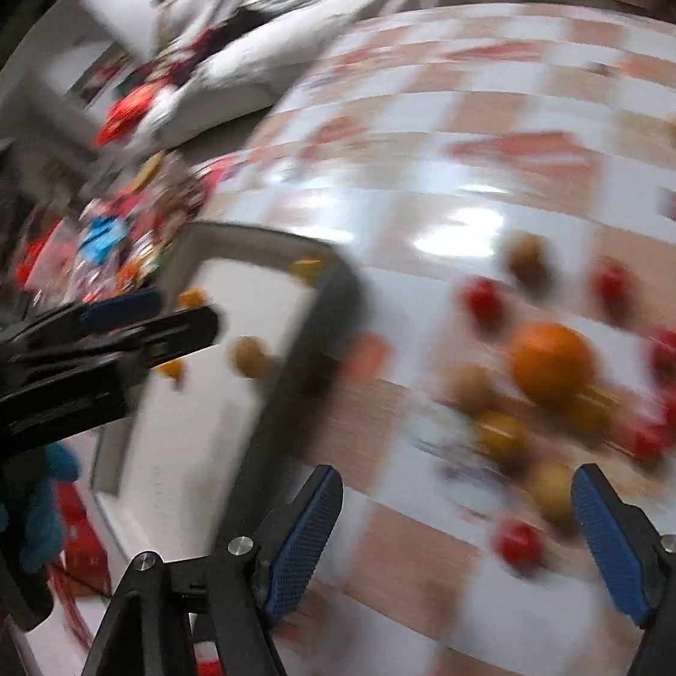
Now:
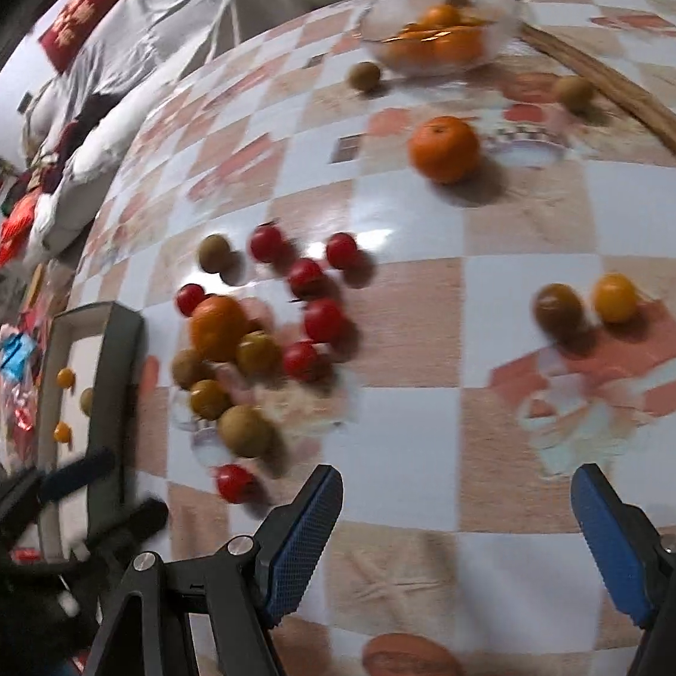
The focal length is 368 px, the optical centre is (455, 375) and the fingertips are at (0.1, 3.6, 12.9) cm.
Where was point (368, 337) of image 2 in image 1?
out of view
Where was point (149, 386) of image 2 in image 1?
[364, 373]
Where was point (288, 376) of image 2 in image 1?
[613, 444]
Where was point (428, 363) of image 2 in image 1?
out of view
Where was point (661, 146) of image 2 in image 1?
out of view
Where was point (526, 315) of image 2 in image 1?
out of view
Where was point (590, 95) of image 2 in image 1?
out of view
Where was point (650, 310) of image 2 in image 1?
out of view
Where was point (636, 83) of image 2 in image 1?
out of view
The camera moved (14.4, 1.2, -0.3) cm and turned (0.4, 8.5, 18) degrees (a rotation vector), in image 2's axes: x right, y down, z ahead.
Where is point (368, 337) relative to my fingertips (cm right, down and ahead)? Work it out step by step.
Match in image 1: out of view, so can't triangulate
Estimated depth ≈ 17.2 cm
Right of the camera = (x - centre x) × depth / focal length = (368 - 455) × 17.2 / 368 = -4.1 cm
Down from the camera = (y - centre y) × depth / focal length = (337 - 375) × 17.2 / 368 = -1.8 cm
Offset = (right, down, depth) - fingertips = (-4.1, -1.8, 17.2) - (0.1, 3.6, 12.9) = (-4.2, -5.4, 4.3) cm
Would the fingertips close on that exact spot? no
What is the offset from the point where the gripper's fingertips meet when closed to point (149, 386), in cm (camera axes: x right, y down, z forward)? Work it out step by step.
Match in image 1: (364, 373)
Lens distortion: too large to triangulate
Estimated depth ≈ 19.9 cm
Right of the camera ≈ -22.3 cm
Down from the camera ≈ 0.8 cm
Offset = (right, down, depth) - fingertips = (-22.3, 0.8, 19.9) - (0.1, 3.6, 12.9) = (-22.4, -2.8, 7.0) cm
Would the fingertips close on that exact spot? no
